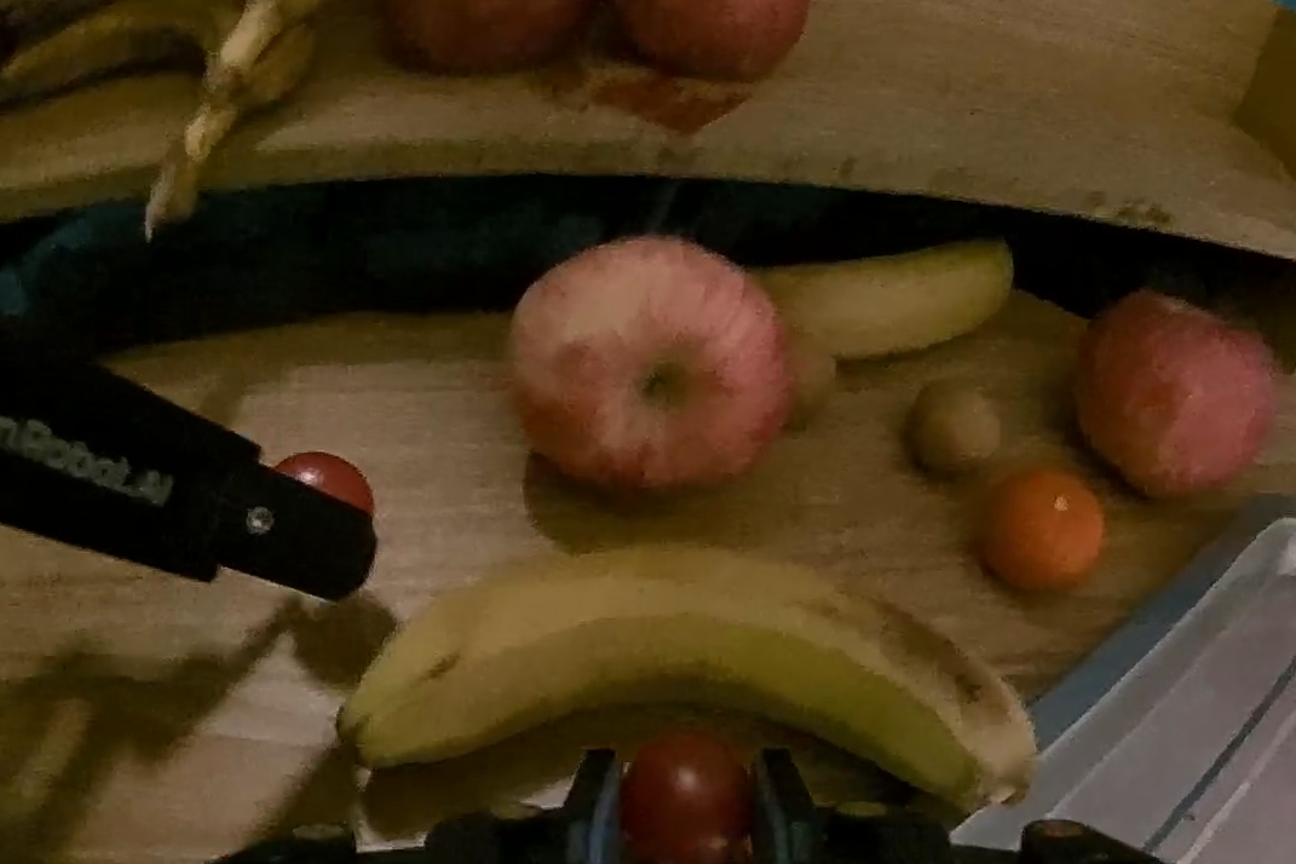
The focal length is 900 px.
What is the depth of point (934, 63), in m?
0.280
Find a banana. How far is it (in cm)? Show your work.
Pixel: (537, 643)
Edge pixels: (384, 646), (1010, 688)
Apparent size = √((1010 − 384)² + (688 − 646)²) = 627 px
Physical size ≈ 11.9 cm
Depth = focal length × physical size ÷ apparent size = 900 × 11.9 ÷ 627 = 17.1 cm
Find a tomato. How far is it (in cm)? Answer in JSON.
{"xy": [685, 784], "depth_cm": 13.5}
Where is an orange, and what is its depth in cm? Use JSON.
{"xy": [1041, 517], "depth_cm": 20.7}
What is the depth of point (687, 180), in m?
0.254
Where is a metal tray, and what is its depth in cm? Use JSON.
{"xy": [1277, 730], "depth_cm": 19.7}
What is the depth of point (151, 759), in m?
0.167
